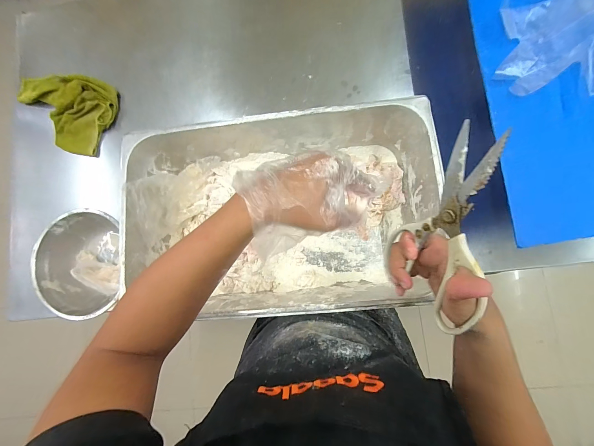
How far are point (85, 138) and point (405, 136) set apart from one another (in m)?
0.69

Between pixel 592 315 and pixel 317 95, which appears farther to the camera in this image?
pixel 592 315

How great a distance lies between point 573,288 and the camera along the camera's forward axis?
1.19 meters

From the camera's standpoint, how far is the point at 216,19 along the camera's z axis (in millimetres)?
641

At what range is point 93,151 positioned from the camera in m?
0.61

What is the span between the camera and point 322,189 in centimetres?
25.5

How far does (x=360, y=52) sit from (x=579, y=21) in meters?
0.35

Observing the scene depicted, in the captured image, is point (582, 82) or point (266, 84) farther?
point (266, 84)

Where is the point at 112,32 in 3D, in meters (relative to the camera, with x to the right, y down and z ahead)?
(-0.445, -0.459, 0.632)

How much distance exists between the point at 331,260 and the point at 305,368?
24.9cm

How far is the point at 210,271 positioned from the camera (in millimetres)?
257

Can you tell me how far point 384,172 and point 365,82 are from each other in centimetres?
21.8

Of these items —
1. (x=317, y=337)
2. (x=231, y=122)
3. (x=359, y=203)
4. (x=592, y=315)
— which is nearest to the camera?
(x=359, y=203)

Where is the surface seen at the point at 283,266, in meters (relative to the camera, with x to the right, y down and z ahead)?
(-0.027, 0.089, 0.530)

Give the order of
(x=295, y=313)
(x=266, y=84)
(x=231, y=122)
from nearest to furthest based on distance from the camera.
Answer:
(x=295, y=313) → (x=231, y=122) → (x=266, y=84)

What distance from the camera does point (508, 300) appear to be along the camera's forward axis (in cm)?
128.1

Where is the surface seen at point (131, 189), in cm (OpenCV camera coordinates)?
(-27.2, -5.4, 43.0)

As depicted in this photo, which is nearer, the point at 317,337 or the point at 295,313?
the point at 317,337

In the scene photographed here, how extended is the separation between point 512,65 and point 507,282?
123.0 centimetres

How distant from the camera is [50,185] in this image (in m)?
0.67

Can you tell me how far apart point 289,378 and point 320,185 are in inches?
8.82

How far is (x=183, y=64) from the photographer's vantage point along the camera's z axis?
0.61 meters

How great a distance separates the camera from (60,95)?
23.74 inches
